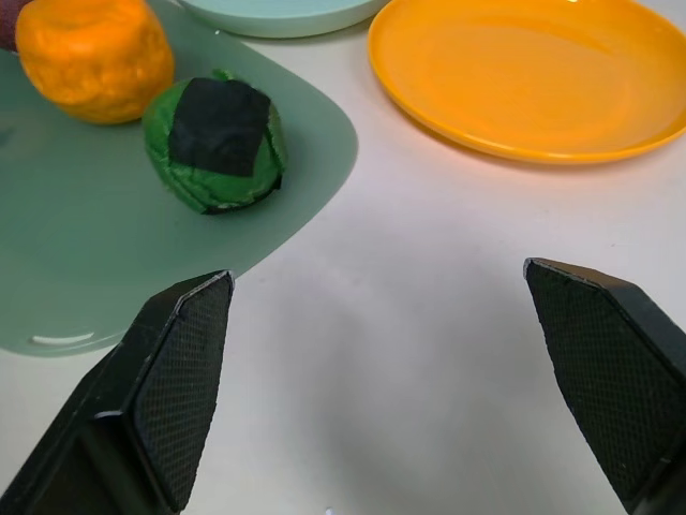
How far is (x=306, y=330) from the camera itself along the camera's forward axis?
0.168 metres

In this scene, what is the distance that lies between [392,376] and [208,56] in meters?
0.241

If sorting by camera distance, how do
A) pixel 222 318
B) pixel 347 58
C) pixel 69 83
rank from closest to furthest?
pixel 222 318 → pixel 69 83 → pixel 347 58

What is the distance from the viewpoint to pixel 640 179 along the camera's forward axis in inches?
8.32

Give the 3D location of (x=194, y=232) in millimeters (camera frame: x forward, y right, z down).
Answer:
(194, -66, -11)

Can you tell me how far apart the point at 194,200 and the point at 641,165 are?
22.3cm

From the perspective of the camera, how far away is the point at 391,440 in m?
0.144

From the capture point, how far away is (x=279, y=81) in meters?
0.263

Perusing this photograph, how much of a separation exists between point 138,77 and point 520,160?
0.202 metres

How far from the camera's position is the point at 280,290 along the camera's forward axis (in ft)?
0.587

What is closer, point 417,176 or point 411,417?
point 411,417

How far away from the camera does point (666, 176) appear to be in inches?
8.34

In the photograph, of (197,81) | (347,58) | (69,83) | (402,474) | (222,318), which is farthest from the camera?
(347,58)

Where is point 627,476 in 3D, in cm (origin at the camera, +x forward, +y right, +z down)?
(6.6, 4.6, 3.5)

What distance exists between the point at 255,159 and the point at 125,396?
0.134 meters

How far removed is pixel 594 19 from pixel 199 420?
0.354 m

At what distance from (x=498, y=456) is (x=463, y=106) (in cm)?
19.1

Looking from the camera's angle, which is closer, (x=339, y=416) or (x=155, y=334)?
(x=155, y=334)

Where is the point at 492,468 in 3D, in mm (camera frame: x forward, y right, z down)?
(132, 49, 67)

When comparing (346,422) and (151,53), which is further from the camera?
(151,53)

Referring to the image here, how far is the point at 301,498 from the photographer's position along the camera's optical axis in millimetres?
134

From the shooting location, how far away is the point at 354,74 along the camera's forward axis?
27.2cm

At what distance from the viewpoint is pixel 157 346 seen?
0.063m
